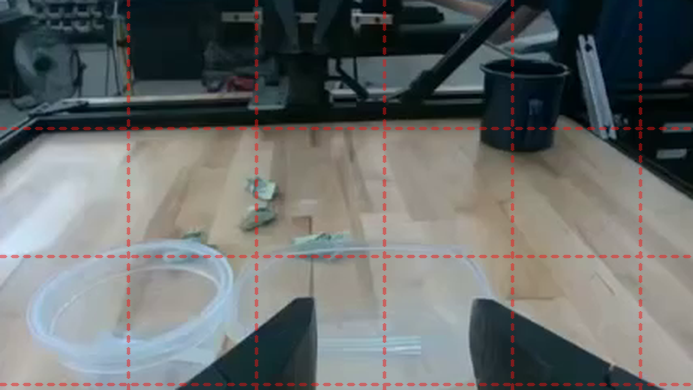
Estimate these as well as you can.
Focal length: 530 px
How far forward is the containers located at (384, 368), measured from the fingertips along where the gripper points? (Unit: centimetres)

approx. 20.1 cm

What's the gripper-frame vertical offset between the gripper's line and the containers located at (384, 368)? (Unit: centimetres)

down: 15.1 cm

